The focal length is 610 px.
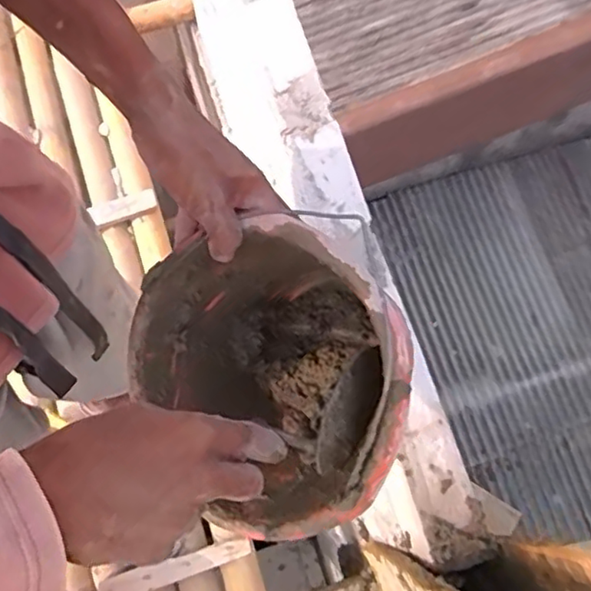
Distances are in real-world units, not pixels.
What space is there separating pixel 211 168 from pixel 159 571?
2.961ft

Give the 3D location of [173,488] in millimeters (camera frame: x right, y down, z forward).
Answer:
(-67, 105, 333)

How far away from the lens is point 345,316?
585mm

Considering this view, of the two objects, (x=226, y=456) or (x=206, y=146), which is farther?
(x=206, y=146)

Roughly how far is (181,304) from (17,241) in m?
0.14

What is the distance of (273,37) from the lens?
857mm

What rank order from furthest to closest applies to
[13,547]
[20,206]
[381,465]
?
1. [20,206]
2. [381,465]
3. [13,547]

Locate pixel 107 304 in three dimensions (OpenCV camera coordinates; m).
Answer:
(-0.207, 0.010, 0.670)

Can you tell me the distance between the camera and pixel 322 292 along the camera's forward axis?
0.60 m

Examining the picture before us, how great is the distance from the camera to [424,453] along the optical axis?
0.73 metres

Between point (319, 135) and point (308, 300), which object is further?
point (319, 135)

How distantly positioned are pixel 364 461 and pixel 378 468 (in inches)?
0.40

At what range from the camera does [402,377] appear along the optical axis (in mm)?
411

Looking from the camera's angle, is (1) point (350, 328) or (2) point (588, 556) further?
(1) point (350, 328)

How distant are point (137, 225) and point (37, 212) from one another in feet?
2.80

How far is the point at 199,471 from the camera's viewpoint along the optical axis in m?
0.34

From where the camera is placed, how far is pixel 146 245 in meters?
1.32

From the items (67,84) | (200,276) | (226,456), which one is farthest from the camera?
(67,84)

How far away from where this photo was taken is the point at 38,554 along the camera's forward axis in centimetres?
29.7

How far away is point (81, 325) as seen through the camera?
0.60m

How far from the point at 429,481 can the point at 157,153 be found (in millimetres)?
504

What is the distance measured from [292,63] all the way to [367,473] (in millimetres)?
611

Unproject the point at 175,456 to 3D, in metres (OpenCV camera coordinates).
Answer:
(-0.067, 0.090, 0.341)
